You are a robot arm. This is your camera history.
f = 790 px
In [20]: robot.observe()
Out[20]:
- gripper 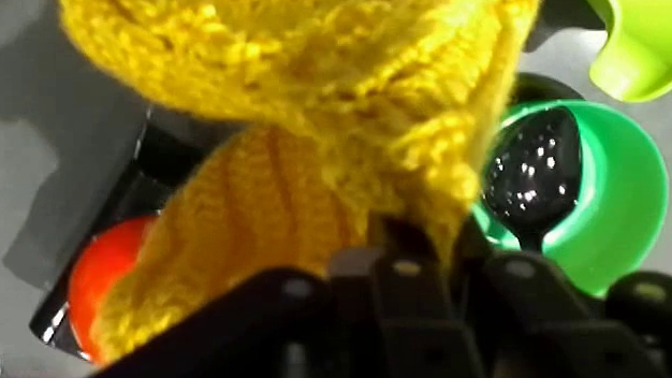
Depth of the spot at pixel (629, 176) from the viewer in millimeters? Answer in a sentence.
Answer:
The depth of the spot at pixel (629, 176) is 452 millimeters.
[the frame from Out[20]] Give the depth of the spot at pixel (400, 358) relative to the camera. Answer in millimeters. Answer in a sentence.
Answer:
From where the picture was taken, the spot at pixel (400, 358) is about 99 millimeters away.
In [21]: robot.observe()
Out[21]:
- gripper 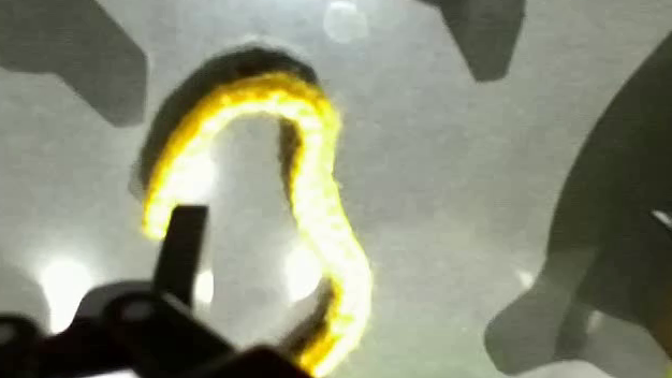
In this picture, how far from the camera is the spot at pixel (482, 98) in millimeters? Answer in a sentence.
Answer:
The spot at pixel (482, 98) lies at roughly 203 millimeters from the camera.
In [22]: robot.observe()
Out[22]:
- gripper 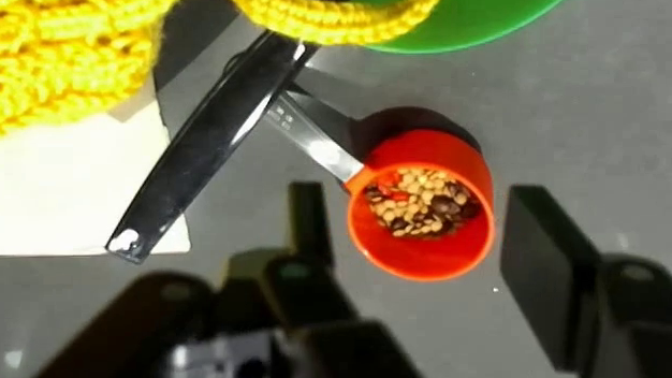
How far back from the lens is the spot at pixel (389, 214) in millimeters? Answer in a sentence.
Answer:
The z-distance from the camera to the spot at pixel (389, 214) is 366 millimeters.
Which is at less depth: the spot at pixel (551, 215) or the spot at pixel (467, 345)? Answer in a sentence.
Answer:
Looking at the spot at pixel (551, 215) and the spot at pixel (467, 345), what sits nearer the lens is the spot at pixel (551, 215).
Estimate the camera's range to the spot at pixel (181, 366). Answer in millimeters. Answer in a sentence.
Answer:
The spot at pixel (181, 366) has a depth from the camera of 107 millimeters.
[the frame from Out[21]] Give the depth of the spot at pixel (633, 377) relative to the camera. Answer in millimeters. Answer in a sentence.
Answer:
The distance from the camera to the spot at pixel (633, 377) is 296 millimeters.
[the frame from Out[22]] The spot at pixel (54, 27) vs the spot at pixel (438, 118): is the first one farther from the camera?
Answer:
no
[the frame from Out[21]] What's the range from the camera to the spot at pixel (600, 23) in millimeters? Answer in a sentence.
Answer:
From the look of it, the spot at pixel (600, 23) is 197 millimeters from the camera.
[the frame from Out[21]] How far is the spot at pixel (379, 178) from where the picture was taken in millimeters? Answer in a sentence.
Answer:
The camera depth at the spot at pixel (379, 178) is 212 millimeters.
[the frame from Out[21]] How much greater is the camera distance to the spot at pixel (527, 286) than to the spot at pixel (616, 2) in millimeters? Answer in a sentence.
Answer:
From the camera, the spot at pixel (527, 286) is more distant than the spot at pixel (616, 2) by 57 millimeters.
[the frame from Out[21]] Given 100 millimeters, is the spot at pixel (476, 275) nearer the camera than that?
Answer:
no
